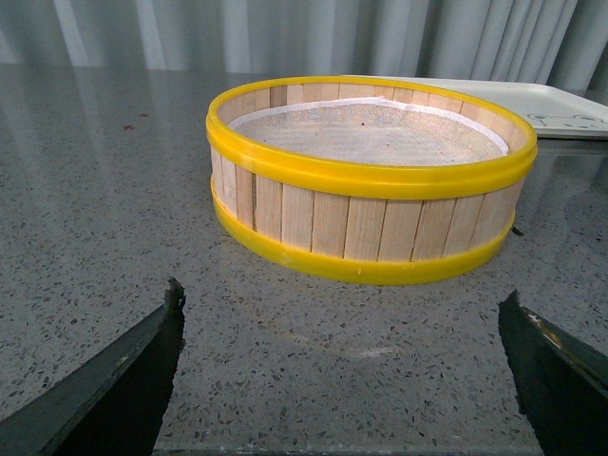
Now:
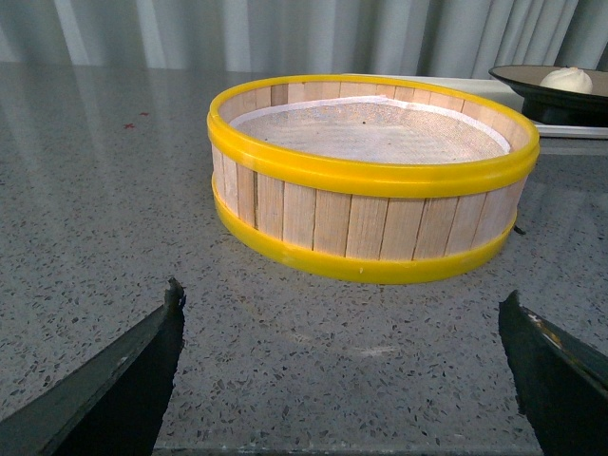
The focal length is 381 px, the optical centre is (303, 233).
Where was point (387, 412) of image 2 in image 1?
[384, 413]
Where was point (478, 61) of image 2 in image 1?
[477, 62]
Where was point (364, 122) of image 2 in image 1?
[363, 123]
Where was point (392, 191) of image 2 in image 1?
[390, 193]
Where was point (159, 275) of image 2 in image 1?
[157, 276]
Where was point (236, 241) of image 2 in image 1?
[234, 243]
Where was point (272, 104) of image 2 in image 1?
[271, 105]
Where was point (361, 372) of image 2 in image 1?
[359, 373]
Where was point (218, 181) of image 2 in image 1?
[217, 183]
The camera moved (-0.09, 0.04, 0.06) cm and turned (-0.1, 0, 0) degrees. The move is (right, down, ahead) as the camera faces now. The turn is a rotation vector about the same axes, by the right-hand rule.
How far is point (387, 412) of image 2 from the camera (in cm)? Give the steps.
Same point in image 1: (384, 413)
Lens distortion: small
With the camera's turn undone = (384, 413) rotated by (0.1, 0, 0) degrees = (384, 412)
Shift in x = 384 - 387 = -3 px, too small to triangulate
Depth: about 14.1 cm
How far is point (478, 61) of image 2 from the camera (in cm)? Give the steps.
Same point in image 1: (477, 62)
Lens distortion: small
With the camera's turn undone = (477, 62) rotated by (0.1, 0, 0) degrees = (477, 61)
Shift in x = 477 - 478 = -1 px, too small to triangulate
Depth: about 70.9 cm
